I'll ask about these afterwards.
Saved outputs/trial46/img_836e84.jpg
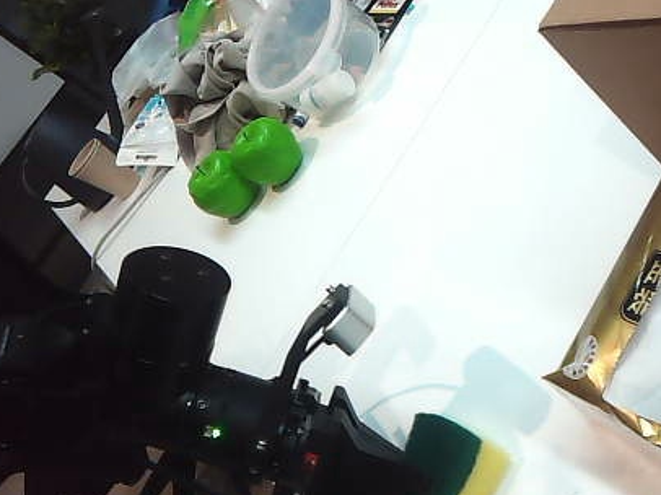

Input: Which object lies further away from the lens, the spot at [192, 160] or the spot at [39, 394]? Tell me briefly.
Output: The spot at [192, 160] is more distant.
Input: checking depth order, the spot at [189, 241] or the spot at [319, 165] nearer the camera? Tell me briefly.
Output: The spot at [319, 165], I think.
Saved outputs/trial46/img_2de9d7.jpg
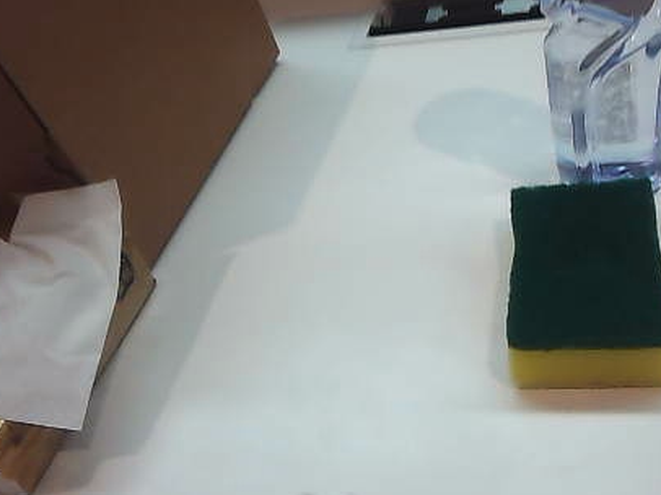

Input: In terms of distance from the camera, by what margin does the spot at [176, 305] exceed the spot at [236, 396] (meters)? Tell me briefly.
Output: It's 0.060 metres farther away.
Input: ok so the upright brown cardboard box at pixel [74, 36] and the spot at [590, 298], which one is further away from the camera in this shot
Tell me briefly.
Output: The upright brown cardboard box at pixel [74, 36], I'd say.
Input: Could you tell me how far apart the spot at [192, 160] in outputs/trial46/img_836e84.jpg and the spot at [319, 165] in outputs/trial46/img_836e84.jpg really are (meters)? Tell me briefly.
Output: I'd say 0.339 metres.
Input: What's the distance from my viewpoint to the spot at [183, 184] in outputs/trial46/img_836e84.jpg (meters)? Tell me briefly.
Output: It's roughly 1.206 metres from the lens.
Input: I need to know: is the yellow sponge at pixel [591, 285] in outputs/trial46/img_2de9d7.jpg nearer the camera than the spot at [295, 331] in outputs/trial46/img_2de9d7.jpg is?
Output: yes
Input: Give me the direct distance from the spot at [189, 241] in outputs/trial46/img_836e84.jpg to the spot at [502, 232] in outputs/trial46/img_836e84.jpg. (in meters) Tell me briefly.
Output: They're about 0.591 metres apart.
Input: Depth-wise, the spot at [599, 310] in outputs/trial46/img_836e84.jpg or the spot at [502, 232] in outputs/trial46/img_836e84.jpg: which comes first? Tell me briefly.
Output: The spot at [599, 310] in outputs/trial46/img_836e84.jpg is closer.
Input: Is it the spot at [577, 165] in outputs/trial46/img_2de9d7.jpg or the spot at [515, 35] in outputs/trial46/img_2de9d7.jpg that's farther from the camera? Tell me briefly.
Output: The spot at [515, 35] in outputs/trial46/img_2de9d7.jpg is further.
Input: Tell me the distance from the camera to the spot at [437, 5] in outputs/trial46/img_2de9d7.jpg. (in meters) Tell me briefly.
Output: It's 0.596 metres away.
